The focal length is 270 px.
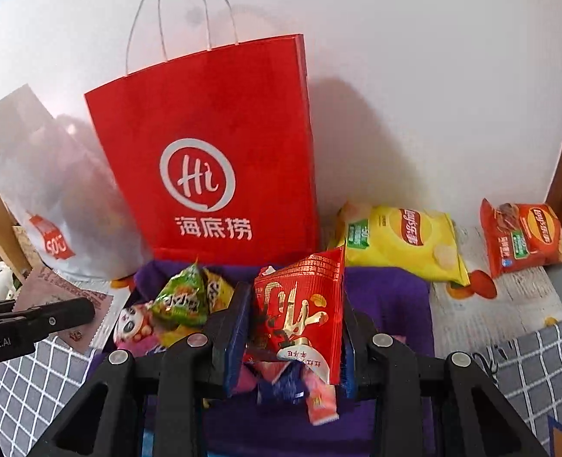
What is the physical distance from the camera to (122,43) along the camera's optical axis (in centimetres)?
25.9

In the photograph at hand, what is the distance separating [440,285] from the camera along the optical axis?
292 millimetres

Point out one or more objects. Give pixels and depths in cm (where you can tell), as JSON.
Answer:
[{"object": "orange chip bag", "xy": [522, 239]}, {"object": "pink packet", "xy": [64, 295]}, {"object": "yellow chip bag", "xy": [405, 239], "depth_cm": 30.2}, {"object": "grey checked cloth", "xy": [544, 369]}, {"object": "red snack packet", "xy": [306, 312], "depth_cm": 8.9}]

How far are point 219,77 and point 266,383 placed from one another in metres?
0.259

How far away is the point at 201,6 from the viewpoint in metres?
0.232

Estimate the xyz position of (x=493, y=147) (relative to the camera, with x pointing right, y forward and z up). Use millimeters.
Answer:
(316, 290, 120)

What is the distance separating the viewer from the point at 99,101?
200 millimetres

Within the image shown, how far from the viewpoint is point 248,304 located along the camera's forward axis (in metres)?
0.101

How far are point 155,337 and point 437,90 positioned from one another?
16.82 inches

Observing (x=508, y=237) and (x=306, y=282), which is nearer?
(x=306, y=282)

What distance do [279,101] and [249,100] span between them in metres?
0.024

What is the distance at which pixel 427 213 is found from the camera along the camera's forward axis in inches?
13.10

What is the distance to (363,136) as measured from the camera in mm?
322

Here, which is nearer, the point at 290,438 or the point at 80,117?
the point at 290,438

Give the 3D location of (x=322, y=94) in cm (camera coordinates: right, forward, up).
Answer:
(5.0, 29.7, 16.5)

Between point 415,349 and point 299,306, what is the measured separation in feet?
0.605

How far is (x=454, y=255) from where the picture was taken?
28.5 centimetres

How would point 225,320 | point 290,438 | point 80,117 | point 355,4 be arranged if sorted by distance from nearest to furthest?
point 225,320
point 290,438
point 355,4
point 80,117
